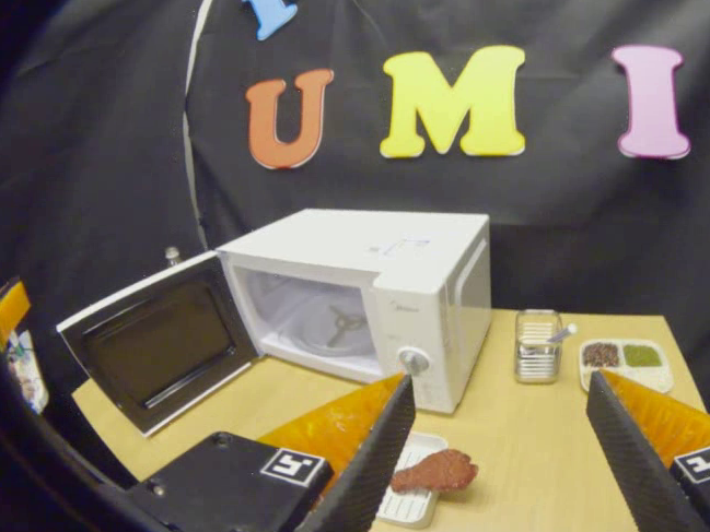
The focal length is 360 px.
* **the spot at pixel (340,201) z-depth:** 35.0 inches
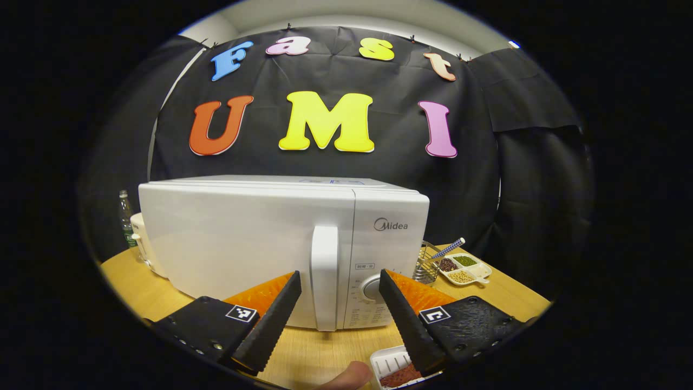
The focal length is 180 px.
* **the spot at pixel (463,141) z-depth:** 22.9 inches
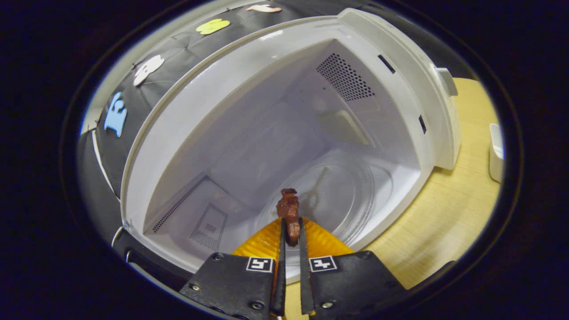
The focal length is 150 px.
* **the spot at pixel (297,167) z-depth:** 13.6 inches
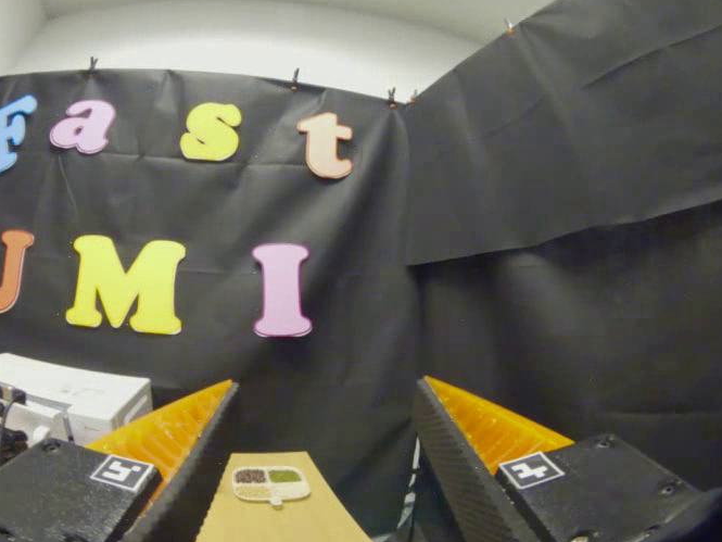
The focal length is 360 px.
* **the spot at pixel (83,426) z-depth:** 14.5 inches
